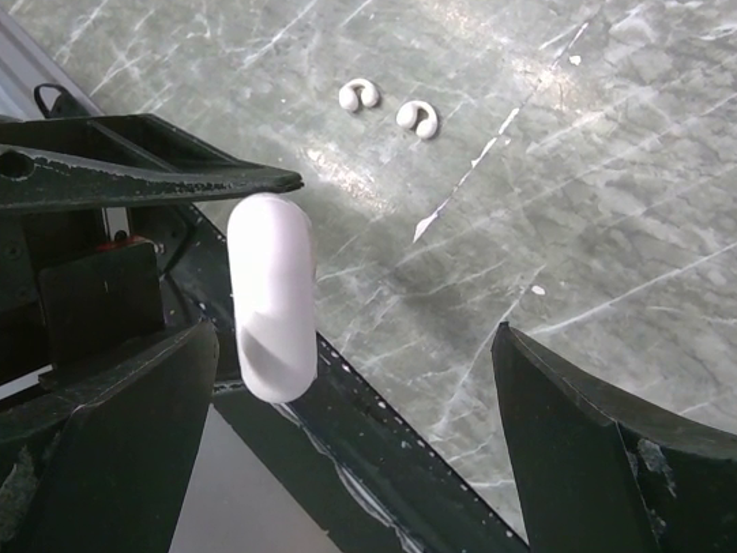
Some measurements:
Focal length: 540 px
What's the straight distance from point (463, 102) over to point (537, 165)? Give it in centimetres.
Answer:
6.4 cm
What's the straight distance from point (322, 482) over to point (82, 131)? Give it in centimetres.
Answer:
31.8 cm
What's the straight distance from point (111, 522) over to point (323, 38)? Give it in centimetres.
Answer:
36.9 cm
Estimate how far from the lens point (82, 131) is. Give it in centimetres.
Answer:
19.0 cm
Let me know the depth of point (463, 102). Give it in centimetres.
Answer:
35.1 cm
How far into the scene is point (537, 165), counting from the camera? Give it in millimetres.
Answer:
335 mm
